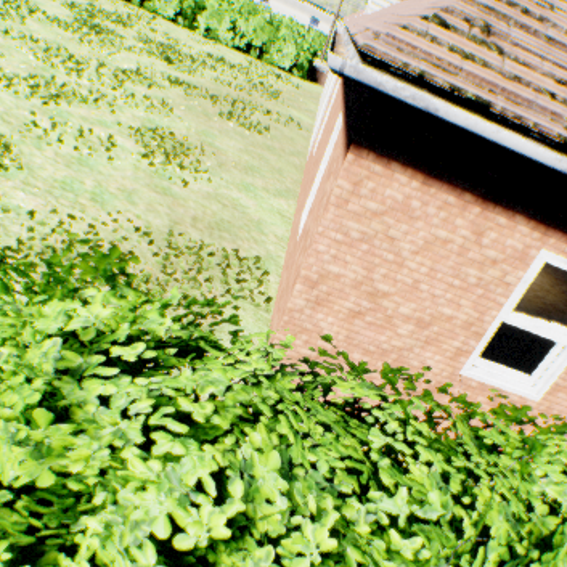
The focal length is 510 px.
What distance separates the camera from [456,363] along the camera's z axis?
219 inches

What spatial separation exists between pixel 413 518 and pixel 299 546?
0.67 meters

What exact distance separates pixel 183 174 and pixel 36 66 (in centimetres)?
567

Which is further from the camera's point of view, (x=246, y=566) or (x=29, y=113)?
(x=29, y=113)

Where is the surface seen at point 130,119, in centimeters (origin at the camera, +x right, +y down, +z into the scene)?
(-348, -367, 1291)

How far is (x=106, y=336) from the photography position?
85.1 inches

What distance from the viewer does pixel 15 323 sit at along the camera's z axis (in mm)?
2134

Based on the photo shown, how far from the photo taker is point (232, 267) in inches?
322

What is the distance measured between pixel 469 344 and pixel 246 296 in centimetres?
334

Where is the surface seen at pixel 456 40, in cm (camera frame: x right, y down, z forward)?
(142, -192, 442)

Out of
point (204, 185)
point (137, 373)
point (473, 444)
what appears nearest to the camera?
point (137, 373)

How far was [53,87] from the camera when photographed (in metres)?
12.9

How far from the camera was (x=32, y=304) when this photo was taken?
8.10ft

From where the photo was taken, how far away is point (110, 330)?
95.4 inches

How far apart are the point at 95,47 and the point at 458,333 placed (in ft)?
55.6

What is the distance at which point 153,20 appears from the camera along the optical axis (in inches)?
1128

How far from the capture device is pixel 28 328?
2.11 m

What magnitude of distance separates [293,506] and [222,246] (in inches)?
285

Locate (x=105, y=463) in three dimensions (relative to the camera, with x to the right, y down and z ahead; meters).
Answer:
(-0.61, 0.63, 1.75)

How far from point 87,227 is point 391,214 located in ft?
15.4

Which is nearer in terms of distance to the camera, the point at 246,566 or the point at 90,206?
the point at 246,566

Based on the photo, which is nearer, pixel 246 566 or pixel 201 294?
pixel 246 566

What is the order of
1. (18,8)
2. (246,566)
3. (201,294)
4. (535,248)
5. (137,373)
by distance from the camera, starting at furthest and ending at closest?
(18,8) > (201,294) > (535,248) > (137,373) > (246,566)
